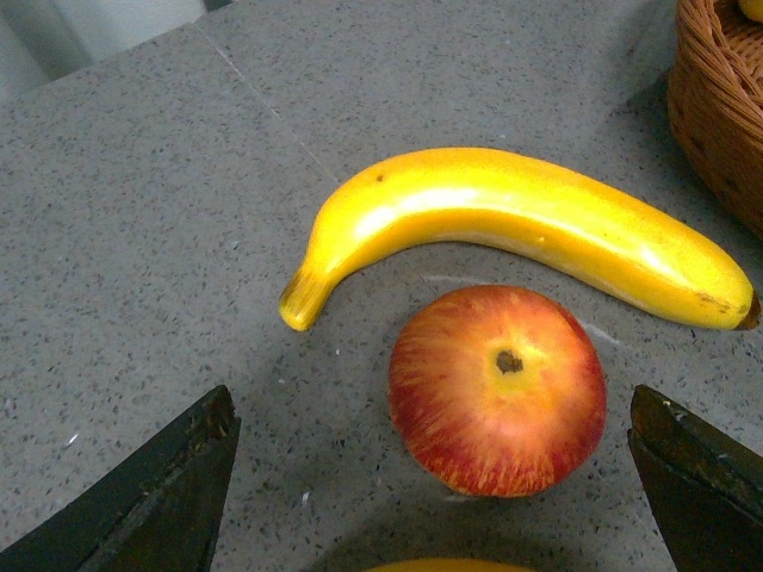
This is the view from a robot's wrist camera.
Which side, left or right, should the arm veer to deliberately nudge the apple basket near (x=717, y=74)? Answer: right
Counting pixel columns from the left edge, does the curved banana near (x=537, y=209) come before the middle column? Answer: no
